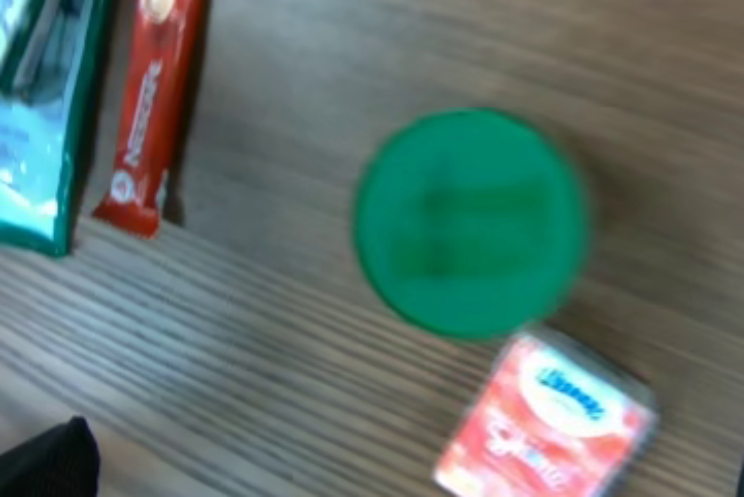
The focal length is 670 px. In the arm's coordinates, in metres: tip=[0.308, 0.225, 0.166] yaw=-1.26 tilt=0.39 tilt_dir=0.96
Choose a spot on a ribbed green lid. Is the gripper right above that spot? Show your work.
Ribbed green lid: at (472, 217)
Going straight down, the gripper lands at: (503, 299)
Gap right in the picture: about -0.009 m
Gap up in the picture: about 0.023 m
Picture right, in the arm's axes = (cos(yaw), sin(yaw)) = (cos(-1.26), sin(-1.26)) = (0.306, -0.952)
Picture up, in the arm's axes = (-sin(yaw), cos(yaw)) = (0.952, 0.306)
Move = gap right * picture right + gap up * picture up = -0.009 * (0.306, -0.952) + 0.023 * (0.952, 0.306) = (0.019, 0.016) m
Target = tip + move = (0.308, 0.225) + (0.019, 0.016) = (0.327, 0.241) m
Distance to move = sqrt(0.019^2 + 0.016^2) = 0.025 m
Lined up (within 0.02 m)? 0.025 >= 0.02, so no
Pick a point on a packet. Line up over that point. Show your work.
Packet: at (559, 423)
Going straight down, the gripper lands at: (503, 299)
Gap right in the picture: about 0.014 m
Gap up in the picture: about -0.060 m
Picture right, in the arm's axes = (cos(yaw), sin(yaw)) = (cos(-1.26), sin(-1.26)) = (0.306, -0.952)
Picture up, in the arm's axes = (-sin(yaw), cos(yaw)) = (0.952, 0.306)
Move = gap right * picture right + gap up * picture up = 0.014 * (0.306, -0.952) + (-0.060) * (0.952, 0.306) = (-0.053, -0.032) m
Target = tip + move = (0.308, 0.225) + (-0.053, -0.032) = (0.255, 0.193) m
Distance to move = sqrt((-0.053)^2 + (-0.032)^2) = 0.062 m
Lined up to begin with (within 0.02 m)? 0.062 >= 0.02, so no
